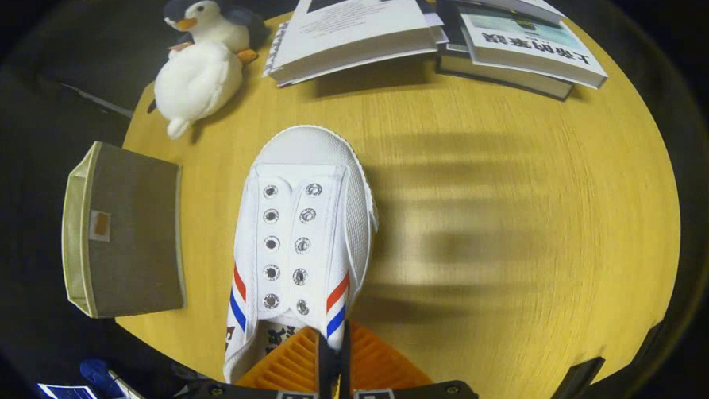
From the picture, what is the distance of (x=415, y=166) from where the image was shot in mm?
259

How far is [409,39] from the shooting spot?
192 millimetres

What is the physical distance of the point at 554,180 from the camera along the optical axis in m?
0.21

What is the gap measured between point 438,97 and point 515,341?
12.18 inches

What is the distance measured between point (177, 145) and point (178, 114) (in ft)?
0.37

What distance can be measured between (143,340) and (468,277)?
632mm

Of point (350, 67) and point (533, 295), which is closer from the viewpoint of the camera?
point (533, 295)

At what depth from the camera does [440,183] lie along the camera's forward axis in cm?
24.8

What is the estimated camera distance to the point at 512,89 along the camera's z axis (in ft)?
0.81

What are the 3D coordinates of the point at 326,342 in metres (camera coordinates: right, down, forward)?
(-0.012, 0.078, 0.107)

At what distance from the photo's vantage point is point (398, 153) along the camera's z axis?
26.8cm

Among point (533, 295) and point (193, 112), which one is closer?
point (533, 295)

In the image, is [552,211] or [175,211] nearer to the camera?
[552,211]

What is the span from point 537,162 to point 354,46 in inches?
8.80

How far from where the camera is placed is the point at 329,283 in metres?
0.12

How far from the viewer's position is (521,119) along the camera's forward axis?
0.773 ft

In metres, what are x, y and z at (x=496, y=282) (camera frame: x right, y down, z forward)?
(0.135, 0.085, 0.207)

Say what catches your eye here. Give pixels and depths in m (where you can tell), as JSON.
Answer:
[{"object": "storage box", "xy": [125, 230], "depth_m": 0.247}, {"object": "toy penguin", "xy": [201, 60], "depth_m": 0.282}, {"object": "white shoe", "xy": [302, 239]}, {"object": "wooden bench", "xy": [518, 242], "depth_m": 0.210}]
